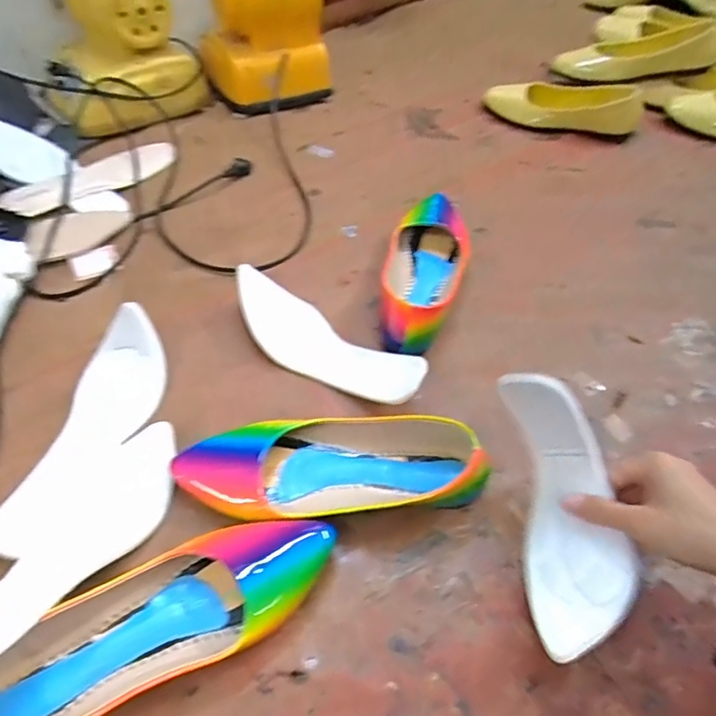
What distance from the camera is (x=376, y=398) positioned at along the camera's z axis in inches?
18.84

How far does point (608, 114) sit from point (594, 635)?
0.74 m

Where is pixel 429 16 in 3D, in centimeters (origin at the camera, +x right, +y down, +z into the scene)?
(15.3, -72.7, 113.0)

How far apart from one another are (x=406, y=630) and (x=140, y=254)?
50.6 centimetres

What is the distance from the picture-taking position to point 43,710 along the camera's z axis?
33.1 centimetres

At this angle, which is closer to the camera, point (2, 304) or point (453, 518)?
point (453, 518)

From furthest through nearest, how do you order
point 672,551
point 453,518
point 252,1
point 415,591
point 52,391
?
point 252,1 → point 52,391 → point 453,518 → point 415,591 → point 672,551

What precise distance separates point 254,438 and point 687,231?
623mm

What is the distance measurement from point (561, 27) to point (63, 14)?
3.151 feet

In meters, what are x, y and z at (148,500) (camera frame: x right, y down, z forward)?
(-0.169, 0.115, 0.428)

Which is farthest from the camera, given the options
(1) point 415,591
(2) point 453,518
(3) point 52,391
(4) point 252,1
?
(4) point 252,1

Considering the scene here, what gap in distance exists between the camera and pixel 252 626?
0.35 metres

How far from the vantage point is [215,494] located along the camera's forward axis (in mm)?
420

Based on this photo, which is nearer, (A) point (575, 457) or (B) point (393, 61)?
(A) point (575, 457)

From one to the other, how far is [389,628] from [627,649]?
173 millimetres

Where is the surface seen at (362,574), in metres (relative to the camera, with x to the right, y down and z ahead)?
(0.003, 0.166, 0.407)

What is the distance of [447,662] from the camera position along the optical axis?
1.217 ft

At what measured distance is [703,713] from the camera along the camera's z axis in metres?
0.36

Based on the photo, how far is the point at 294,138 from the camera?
0.83 m

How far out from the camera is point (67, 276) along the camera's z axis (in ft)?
1.99

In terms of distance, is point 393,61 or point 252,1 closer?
point 252,1

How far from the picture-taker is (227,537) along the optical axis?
0.39m

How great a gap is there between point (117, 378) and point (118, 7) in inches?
22.17
